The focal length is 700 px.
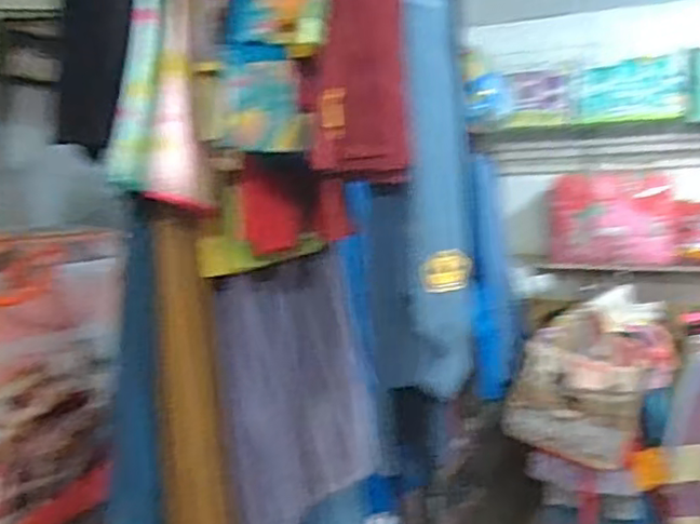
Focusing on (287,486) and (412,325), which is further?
(287,486)

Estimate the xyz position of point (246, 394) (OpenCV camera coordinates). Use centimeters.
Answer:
(-14.2, 18.4, 97.6)

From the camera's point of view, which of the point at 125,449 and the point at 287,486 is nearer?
the point at 125,449

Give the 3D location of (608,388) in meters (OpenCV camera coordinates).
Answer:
(0.769, 0.376, 2.044)

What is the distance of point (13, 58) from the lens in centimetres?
132.4

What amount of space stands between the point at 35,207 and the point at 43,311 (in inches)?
18.72

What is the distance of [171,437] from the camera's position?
2.856 feet

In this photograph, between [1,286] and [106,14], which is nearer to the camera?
[106,14]

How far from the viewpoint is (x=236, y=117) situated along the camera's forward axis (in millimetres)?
764

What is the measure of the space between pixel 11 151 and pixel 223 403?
750 millimetres

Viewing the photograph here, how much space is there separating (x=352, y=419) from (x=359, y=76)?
62.3 cm

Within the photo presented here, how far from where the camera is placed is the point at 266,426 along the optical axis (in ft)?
3.318

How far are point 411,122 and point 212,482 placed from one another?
499 mm

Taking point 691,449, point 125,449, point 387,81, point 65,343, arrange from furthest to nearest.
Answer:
point 691,449
point 65,343
point 125,449
point 387,81

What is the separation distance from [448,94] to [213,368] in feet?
1.424

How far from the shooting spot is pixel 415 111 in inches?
28.45

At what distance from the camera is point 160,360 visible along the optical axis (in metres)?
0.873

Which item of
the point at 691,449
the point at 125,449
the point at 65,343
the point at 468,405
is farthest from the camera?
the point at 468,405

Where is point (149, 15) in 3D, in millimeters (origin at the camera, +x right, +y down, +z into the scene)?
(-217, -267, 779)

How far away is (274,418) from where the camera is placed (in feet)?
3.381

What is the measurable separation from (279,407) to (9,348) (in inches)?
14.57

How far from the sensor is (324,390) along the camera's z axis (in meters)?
1.118

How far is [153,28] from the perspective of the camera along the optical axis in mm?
778
